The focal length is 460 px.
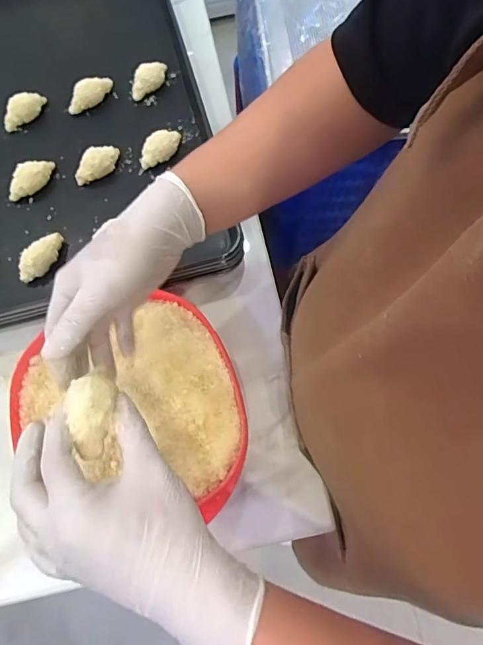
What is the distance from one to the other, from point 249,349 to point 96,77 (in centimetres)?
43.6

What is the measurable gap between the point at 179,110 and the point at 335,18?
0.279 meters

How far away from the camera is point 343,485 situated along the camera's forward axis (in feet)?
1.234

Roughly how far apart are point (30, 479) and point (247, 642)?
16.1cm

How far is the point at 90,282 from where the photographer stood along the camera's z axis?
32.5 cm

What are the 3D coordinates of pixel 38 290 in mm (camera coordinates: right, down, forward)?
(-240, -39, 534)

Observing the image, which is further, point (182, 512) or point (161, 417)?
point (161, 417)

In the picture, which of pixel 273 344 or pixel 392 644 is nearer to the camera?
pixel 392 644

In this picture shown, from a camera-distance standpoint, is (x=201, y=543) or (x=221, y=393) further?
(x=221, y=393)

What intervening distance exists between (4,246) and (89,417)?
13.64 inches

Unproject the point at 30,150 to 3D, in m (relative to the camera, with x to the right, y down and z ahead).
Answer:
(-0.291, -0.236, 0.601)

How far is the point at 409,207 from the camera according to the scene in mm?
241

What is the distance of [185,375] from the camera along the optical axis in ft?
1.476

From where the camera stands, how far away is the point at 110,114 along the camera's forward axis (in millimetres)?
623

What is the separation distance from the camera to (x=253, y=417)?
0.518m

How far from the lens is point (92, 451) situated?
12.40 inches

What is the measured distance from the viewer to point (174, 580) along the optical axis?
0.274 m

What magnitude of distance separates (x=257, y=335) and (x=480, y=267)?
0.399 metres

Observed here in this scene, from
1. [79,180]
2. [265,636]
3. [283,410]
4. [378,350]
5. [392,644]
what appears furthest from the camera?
[79,180]

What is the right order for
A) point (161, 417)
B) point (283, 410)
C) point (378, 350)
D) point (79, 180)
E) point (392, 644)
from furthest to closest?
point (79, 180) > point (283, 410) > point (161, 417) > point (392, 644) > point (378, 350)

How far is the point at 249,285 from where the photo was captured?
1.851ft

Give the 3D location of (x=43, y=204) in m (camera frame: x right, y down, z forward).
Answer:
(-0.256, -0.152, 0.575)

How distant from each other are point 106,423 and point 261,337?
25.8 cm
